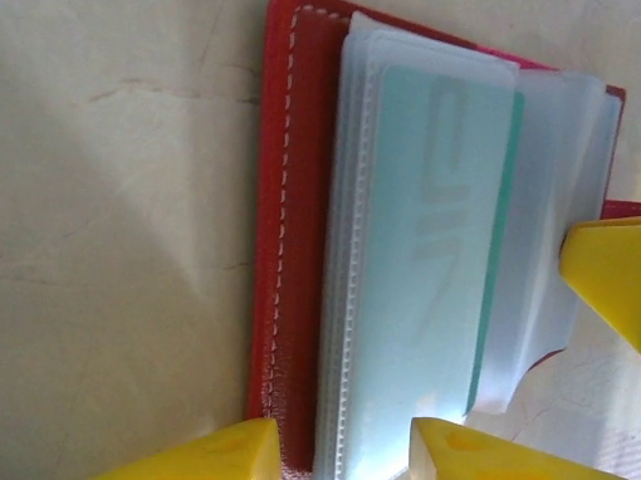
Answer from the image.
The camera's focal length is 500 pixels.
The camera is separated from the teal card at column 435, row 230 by 10.0 cm.
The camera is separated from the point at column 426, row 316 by 10.5 cm.
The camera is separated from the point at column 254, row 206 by 8.4 cm.
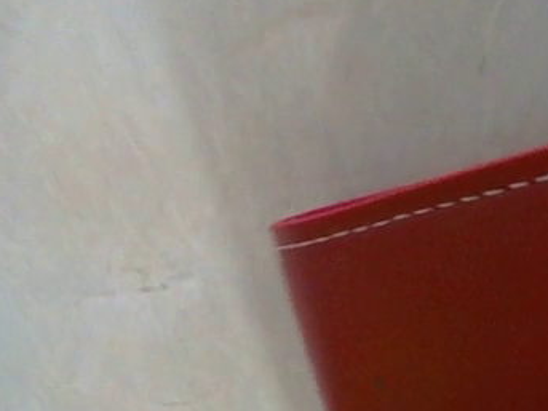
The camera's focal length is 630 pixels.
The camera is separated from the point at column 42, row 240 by 15.2 cm.
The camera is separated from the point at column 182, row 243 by 12.8 cm.
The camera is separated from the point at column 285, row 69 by 10.9 cm.
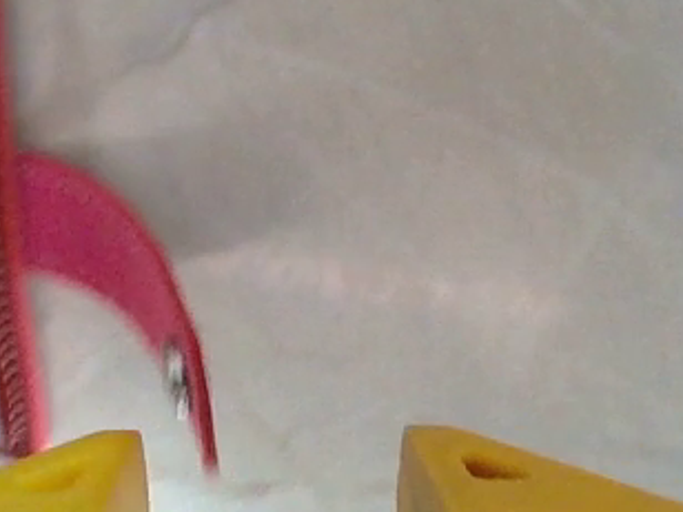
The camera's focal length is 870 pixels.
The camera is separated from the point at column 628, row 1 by 10.7 cm.
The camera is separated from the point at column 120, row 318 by 14.5 cm.
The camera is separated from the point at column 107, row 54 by 12.0 cm.
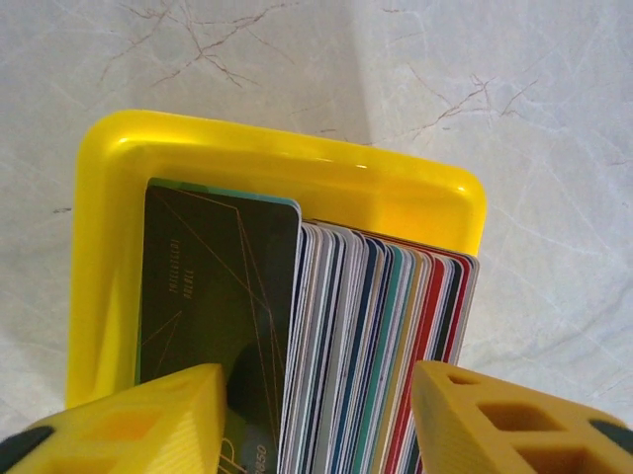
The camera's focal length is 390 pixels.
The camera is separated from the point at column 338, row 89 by 12.2 cm.
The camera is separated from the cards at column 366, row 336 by 8.6 cm.
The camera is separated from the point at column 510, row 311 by 16.6 cm.
